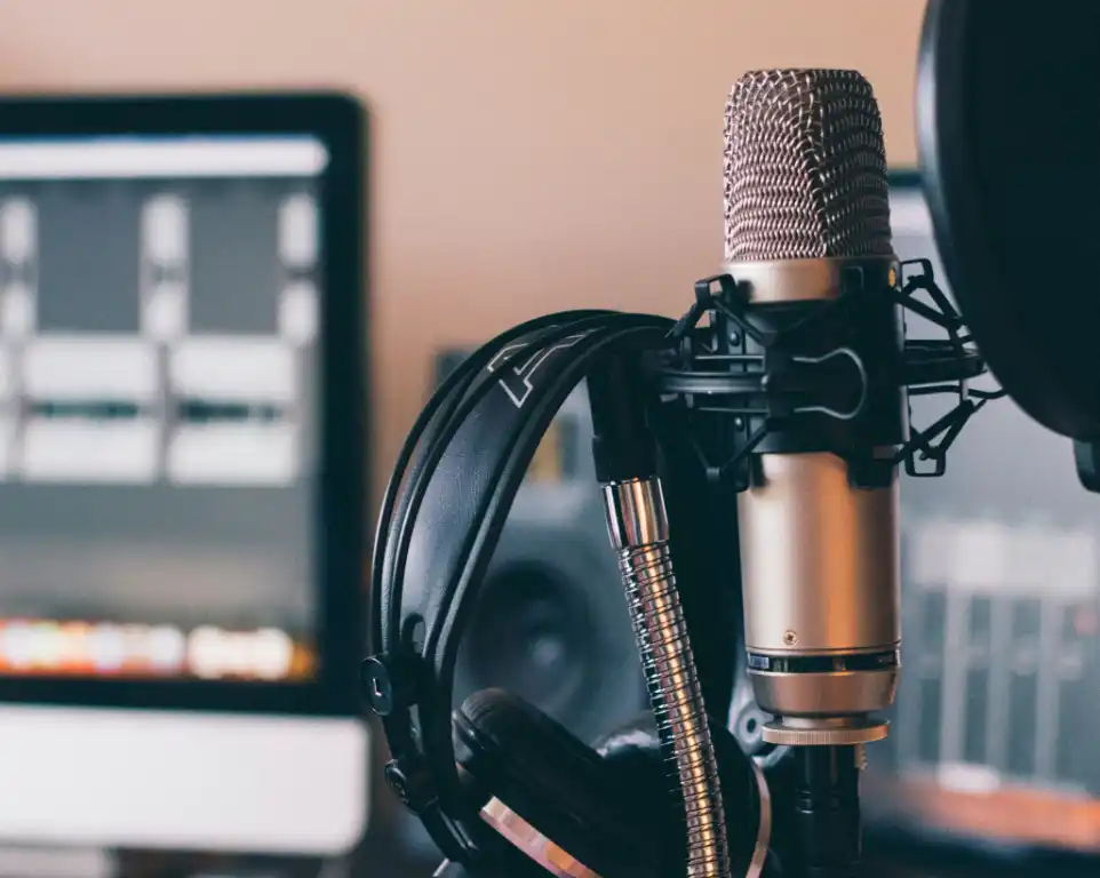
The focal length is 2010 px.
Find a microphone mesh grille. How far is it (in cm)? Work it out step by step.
Position in the image: (804, 166)
Edge pixels: (797, 70), (813, 257)
Size in pixels = √((813 − 797)² + (257 − 70)²) = 188 px
True size ≈ 5.7 cm
Distance from the camera = focal length × true size ÷ size in pixels = 2010 × 5.7 ÷ 188 = 60.9 cm
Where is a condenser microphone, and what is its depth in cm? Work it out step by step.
Position in the image: (794, 477)
Edge pixels: (803, 70), (830, 742)
Size in pixels = √((830 − 803)² + (742 − 70)²) = 673 px
True size ≈ 19.8 cm
Distance from the camera = focal length × true size ÷ size in pixels = 2010 × 19.8 ÷ 673 = 59.1 cm
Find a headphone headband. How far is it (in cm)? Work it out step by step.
Position in the image: (464, 535)
Edge pixels: (391, 782), (533, 320)
Size in pixels = √((533 − 391)² + (782 − 320)²) = 483 px
True size ≈ 13.9 cm
Distance from the camera = focal length × true size ÷ size in pixels = 2010 × 13.9 ÷ 483 = 57.8 cm
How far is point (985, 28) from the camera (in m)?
0.524
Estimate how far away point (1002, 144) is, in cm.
52.6
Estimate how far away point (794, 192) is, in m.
0.599
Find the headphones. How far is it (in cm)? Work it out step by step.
Position in the image: (499, 735)
Edge pixels: (462, 365), (563, 872)
Size in pixels = √((563 − 462)² + (872 − 365)²) = 517 px
True size ≈ 15.2 cm
Distance from the camera = focal length × true size ÷ size in pixels = 2010 × 15.2 ÷ 517 = 59.1 cm
